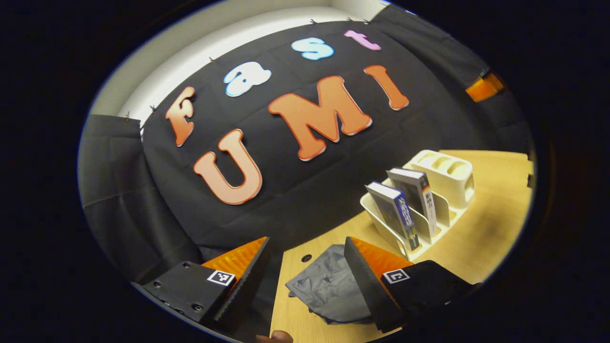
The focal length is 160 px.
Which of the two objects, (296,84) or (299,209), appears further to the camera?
(299,209)

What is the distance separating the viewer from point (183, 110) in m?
0.534

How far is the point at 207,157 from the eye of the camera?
1.922 ft

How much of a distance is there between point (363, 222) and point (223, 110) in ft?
2.826

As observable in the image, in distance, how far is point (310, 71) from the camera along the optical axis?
51.8cm

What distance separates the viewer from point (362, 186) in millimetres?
675

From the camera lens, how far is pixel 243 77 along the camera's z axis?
52.4 centimetres

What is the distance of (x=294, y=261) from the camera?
0.620m

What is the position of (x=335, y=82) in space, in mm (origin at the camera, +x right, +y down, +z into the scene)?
(132, -438, 526)

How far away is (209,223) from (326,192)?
24.46 inches

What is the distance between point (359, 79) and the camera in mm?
525

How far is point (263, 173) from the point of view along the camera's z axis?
0.615 m

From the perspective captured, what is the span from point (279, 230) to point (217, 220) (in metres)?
0.320

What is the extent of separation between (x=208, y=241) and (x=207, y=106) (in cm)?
80.0

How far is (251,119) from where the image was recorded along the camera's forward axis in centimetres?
56.2

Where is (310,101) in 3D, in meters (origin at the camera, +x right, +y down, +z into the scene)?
(0.024, -0.332, 0.552)

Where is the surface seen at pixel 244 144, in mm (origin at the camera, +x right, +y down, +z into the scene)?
(-247, -137, 583)

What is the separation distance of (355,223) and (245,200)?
530 millimetres

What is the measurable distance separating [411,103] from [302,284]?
1029mm

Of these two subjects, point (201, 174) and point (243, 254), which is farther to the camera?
point (201, 174)

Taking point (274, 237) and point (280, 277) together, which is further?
point (274, 237)
